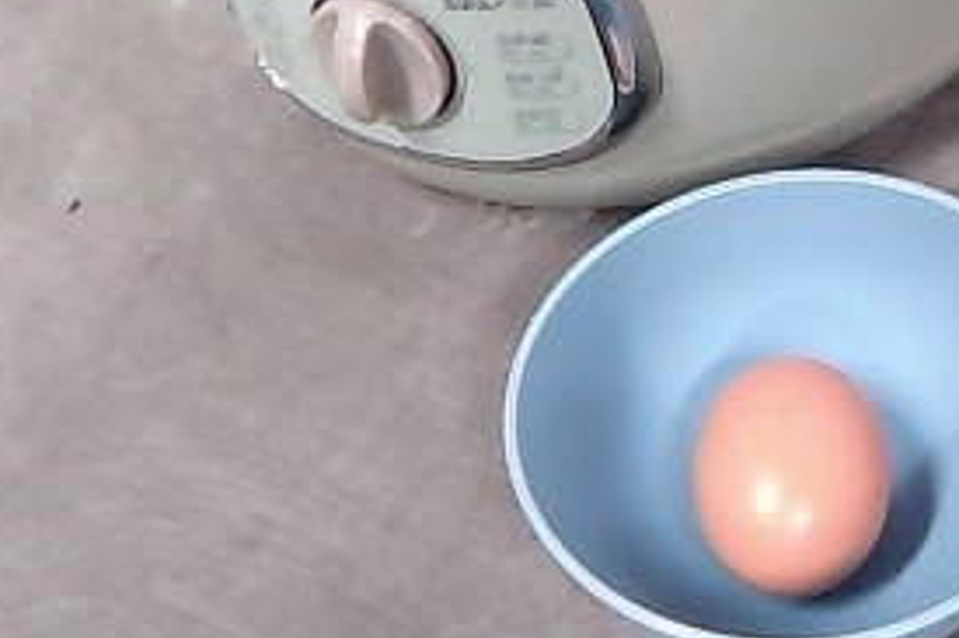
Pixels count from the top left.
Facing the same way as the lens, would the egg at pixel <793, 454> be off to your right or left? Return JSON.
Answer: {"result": "right"}
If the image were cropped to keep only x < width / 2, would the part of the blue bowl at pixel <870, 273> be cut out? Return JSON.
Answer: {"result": "yes"}
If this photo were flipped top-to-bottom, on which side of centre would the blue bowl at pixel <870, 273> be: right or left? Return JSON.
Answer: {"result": "right"}
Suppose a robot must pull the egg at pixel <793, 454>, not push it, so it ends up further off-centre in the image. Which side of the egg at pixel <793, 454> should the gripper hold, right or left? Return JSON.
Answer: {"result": "right"}
